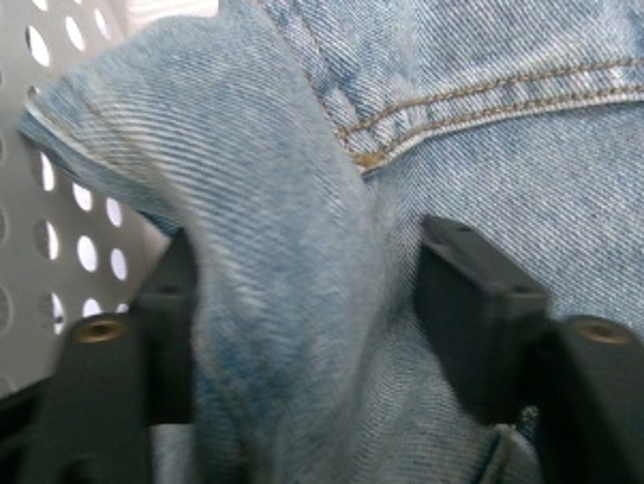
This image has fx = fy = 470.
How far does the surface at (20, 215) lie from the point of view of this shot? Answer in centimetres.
That's 8.5 cm.
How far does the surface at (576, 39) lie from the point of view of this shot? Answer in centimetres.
That's 10.5 cm.
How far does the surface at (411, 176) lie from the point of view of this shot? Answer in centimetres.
That's 10.0 cm.
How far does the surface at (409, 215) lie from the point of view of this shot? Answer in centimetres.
That's 9.8 cm.
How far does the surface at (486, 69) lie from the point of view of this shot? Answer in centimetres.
That's 10.8 cm.
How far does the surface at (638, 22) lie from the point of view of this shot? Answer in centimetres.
That's 10.3 cm.
